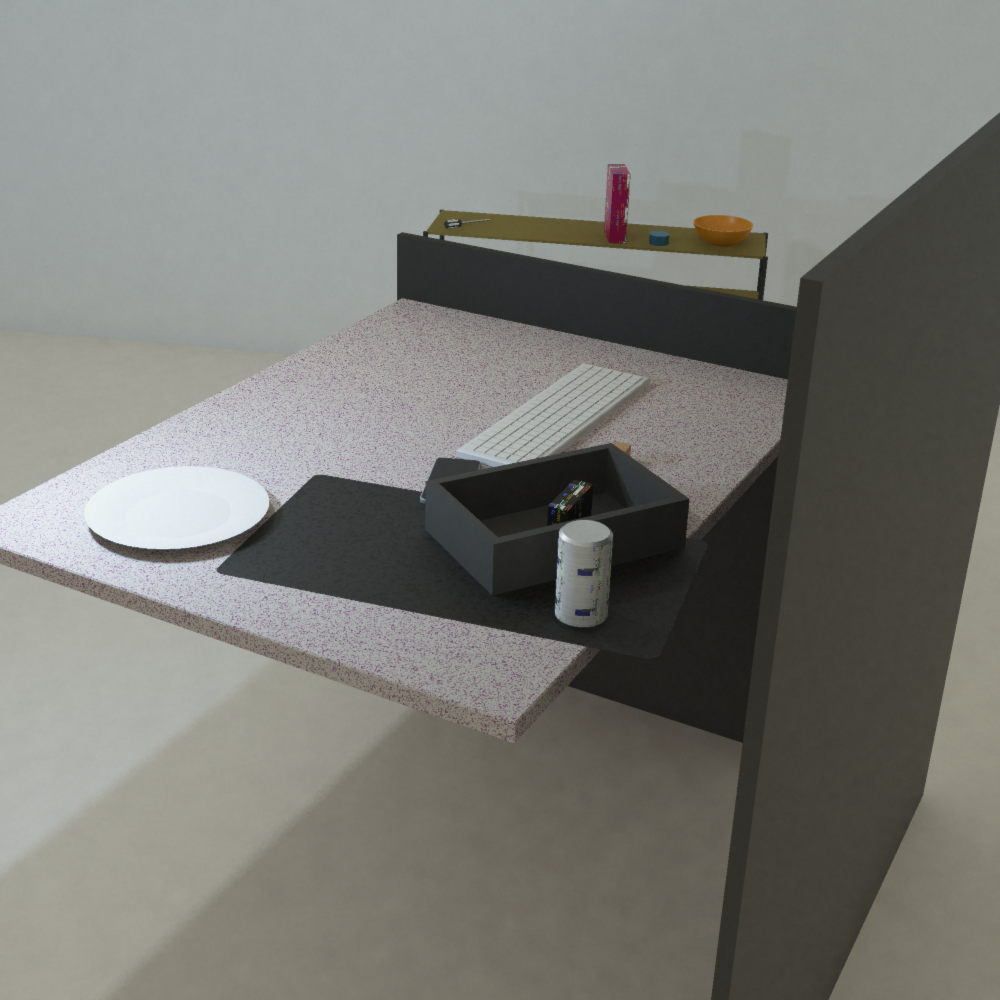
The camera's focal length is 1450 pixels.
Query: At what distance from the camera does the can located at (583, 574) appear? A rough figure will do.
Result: It's about 1.8 m away.
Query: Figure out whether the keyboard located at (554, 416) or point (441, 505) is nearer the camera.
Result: Point (441, 505), I think.
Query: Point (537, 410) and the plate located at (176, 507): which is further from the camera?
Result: My answer is point (537, 410).
